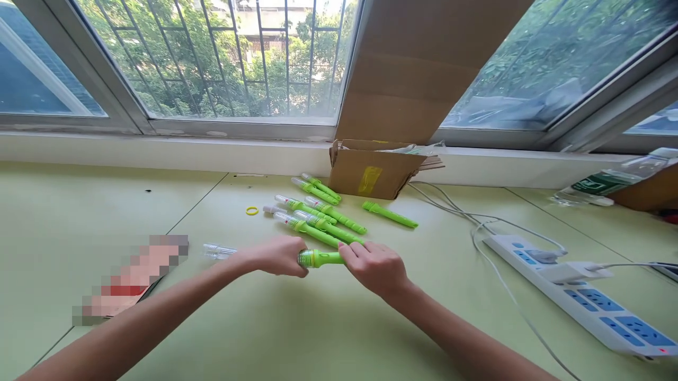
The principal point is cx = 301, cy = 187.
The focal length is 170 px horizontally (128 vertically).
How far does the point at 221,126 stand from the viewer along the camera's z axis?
55.0 cm

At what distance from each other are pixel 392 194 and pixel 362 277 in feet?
1.11

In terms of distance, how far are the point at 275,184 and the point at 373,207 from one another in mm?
313

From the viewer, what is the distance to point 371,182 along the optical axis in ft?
1.54

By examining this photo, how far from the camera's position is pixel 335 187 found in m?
0.51

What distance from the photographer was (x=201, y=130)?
570mm

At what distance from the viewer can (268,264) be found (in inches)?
8.54

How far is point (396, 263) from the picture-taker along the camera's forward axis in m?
0.23

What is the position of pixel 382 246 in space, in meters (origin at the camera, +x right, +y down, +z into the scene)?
(0.129, 0.125, 0.263)

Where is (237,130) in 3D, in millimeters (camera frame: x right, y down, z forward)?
(-213, -250, 552)

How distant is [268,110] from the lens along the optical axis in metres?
5.11

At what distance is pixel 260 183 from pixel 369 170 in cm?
34.5

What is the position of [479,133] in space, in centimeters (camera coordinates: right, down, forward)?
(60.5, -24.3, 56.3)

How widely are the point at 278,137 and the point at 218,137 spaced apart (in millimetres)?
217

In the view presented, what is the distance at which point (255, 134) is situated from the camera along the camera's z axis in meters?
0.56

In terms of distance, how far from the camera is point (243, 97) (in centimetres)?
465.2
